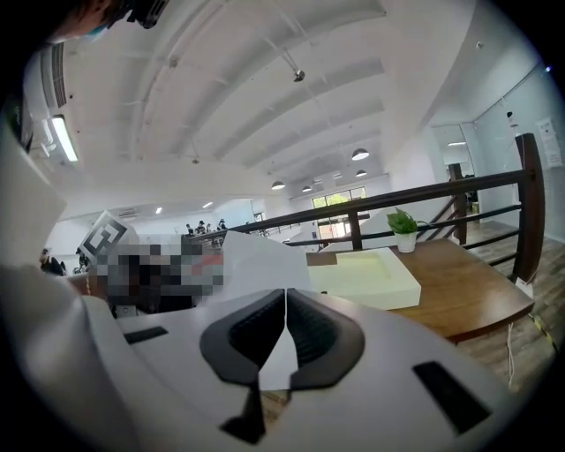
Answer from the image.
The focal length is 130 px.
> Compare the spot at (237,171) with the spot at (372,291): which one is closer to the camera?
The spot at (372,291).
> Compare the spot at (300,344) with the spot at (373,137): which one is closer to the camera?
The spot at (300,344).
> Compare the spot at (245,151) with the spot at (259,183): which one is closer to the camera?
The spot at (245,151).
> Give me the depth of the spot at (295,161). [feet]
17.3 feet, roughly.
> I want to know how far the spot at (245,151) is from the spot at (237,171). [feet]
About 3.1 feet apart.
